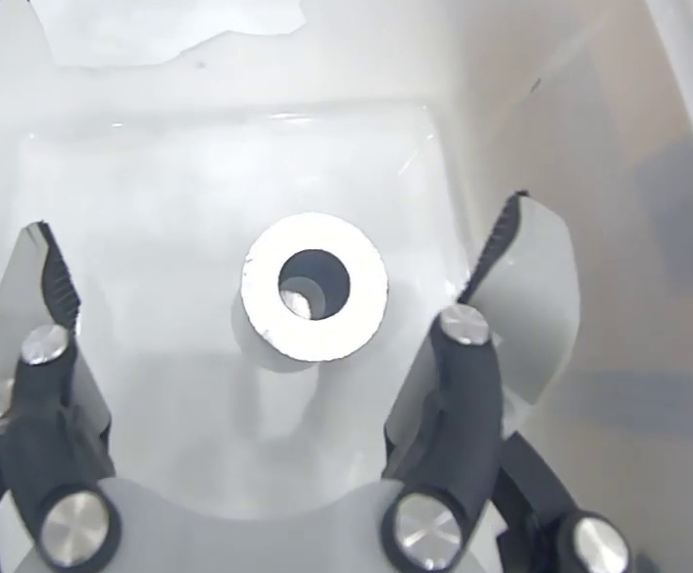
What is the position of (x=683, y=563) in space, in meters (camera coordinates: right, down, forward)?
(0.072, 0.059, 0.114)

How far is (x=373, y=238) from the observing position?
0.178 meters

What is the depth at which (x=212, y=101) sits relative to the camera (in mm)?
167

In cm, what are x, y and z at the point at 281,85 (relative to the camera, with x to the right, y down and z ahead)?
(-2.4, -7.4, 16.5)

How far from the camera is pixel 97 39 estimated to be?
0.121 meters

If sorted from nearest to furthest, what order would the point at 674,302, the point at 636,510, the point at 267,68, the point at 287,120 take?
1. the point at 674,302
2. the point at 636,510
3. the point at 267,68
4. the point at 287,120

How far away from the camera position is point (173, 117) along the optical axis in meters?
0.170

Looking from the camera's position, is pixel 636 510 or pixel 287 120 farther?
pixel 287 120

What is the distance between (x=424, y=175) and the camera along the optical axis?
0.605ft

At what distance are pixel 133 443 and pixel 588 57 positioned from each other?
0.175 metres

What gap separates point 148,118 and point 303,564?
0.535ft

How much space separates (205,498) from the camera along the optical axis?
15.8 centimetres

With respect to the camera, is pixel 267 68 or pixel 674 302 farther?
pixel 267 68

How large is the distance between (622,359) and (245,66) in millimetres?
138

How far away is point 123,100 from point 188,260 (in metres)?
0.066

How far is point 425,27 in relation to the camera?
14.5 centimetres

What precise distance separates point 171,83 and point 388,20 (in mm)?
78

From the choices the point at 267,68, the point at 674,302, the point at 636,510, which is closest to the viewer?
the point at 674,302

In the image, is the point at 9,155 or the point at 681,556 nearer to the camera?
the point at 681,556

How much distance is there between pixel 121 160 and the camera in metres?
0.166

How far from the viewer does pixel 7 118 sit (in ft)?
0.503

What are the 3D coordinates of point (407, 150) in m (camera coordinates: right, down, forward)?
(0.023, -0.053, 0.184)

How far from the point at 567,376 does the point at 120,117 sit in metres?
0.177
